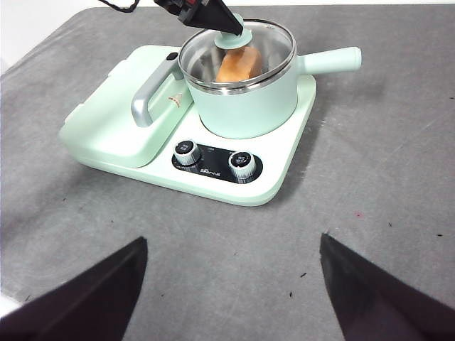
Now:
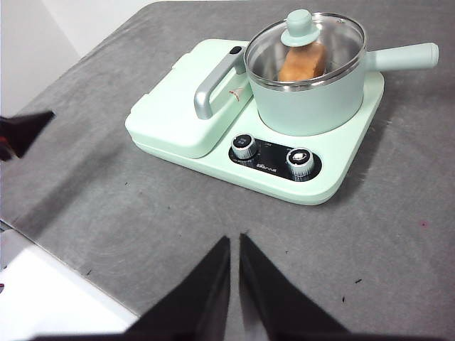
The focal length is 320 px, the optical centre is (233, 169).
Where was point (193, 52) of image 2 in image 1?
[130, 58]
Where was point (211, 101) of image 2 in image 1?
[150, 108]
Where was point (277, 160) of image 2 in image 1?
[220, 164]
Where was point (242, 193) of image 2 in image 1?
[189, 199]
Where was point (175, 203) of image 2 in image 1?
[120, 216]
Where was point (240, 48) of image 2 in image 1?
[177, 54]
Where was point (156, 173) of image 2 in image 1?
[97, 186]
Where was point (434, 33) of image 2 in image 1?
[359, 36]
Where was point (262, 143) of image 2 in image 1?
[205, 148]
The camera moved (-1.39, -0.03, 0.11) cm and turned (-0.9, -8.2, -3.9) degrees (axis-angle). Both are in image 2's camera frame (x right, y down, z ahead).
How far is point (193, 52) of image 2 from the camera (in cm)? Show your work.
Match in image 1: (130, 58)
Lens distortion: small
With the camera's turn undone = (130, 58) rotated by (0.9, 8.2, 3.9) degrees = (186, 51)
Parallax in x = 186 − 193 = -7 px, too small to triangulate
Depth ≈ 60.6 cm
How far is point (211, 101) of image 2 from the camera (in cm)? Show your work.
Match in image 1: (150, 108)
Lens distortion: small
With the camera's turn undone = (150, 108) rotated by (0.9, 8.2, 3.9) degrees = (202, 101)
Parallax in x = 202 − 211 = -9 px, too small to triangulate
Depth ≈ 46.5 cm
